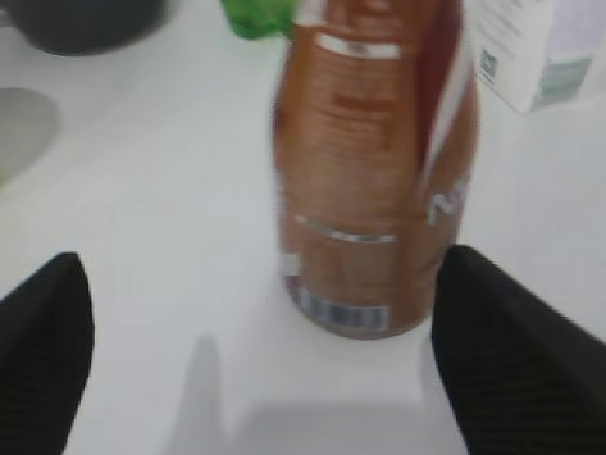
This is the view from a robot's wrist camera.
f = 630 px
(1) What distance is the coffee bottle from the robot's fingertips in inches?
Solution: 1.6 in
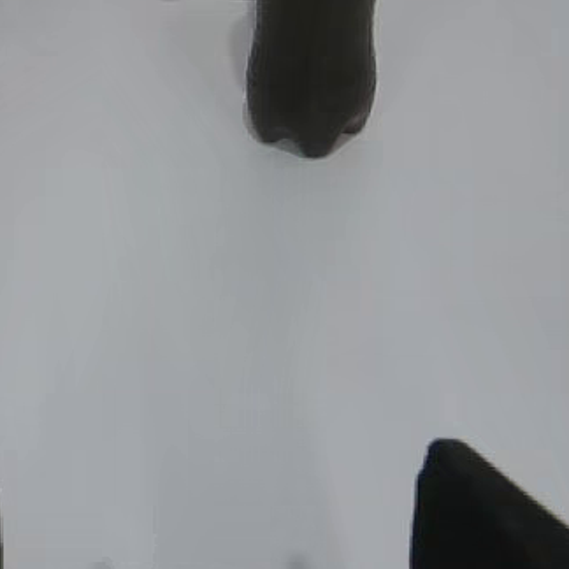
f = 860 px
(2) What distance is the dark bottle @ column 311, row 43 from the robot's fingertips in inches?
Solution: 10.6 in
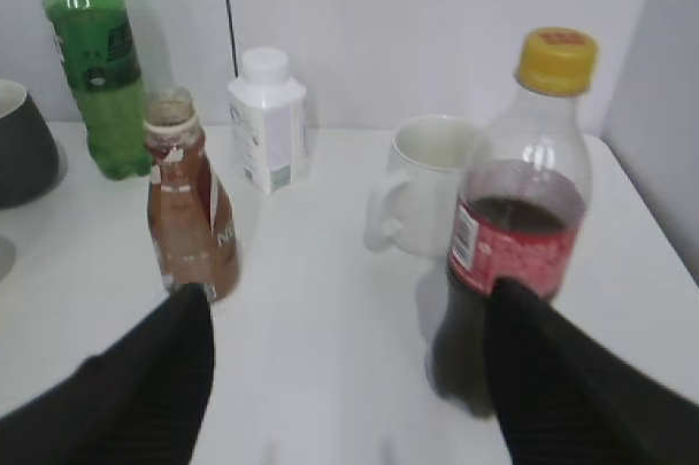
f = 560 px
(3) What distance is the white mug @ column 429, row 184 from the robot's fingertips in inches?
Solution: 11.4 in
